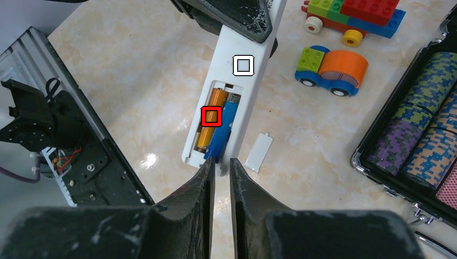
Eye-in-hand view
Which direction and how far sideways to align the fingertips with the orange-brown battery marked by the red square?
Left: 0.008 m.

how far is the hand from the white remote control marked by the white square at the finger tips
~0.066 m.

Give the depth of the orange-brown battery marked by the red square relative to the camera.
~0.159 m.

